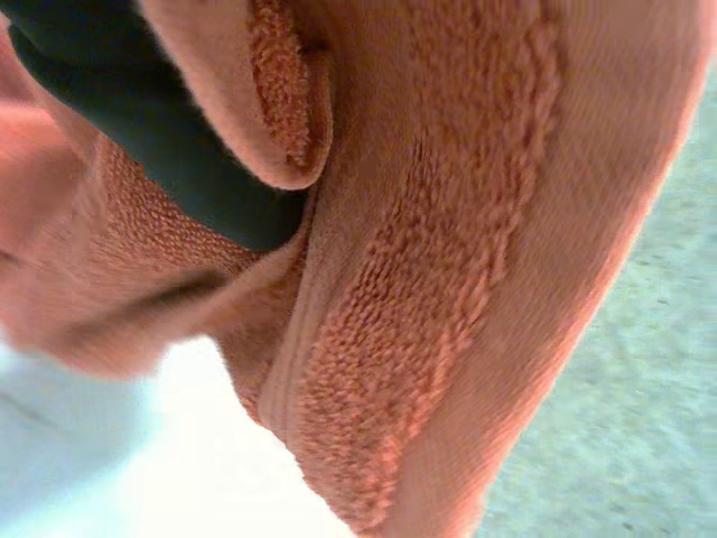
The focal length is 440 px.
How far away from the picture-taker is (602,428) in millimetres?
571

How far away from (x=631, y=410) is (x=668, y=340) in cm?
10.1

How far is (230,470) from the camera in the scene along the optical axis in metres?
0.33

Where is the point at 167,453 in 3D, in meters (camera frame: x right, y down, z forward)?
(-0.124, 0.125, 0.291)

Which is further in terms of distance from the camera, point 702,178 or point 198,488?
point 702,178

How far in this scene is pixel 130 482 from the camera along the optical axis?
265mm

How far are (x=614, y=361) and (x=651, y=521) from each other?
8.10 inches

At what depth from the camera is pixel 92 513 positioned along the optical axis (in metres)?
0.24

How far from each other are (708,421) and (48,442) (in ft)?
2.14

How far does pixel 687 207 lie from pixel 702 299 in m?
0.11

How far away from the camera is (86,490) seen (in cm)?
24.4

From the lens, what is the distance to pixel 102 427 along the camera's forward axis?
26.3 centimetres

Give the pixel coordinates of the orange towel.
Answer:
(448, 280)

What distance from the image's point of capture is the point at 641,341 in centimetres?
54.3

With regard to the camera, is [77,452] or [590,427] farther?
[590,427]

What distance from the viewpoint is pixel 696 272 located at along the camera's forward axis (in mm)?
513

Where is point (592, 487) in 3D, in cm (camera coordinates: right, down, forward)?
(31.6, 29.5, 58.2)

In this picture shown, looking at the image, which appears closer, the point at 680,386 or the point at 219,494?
the point at 219,494
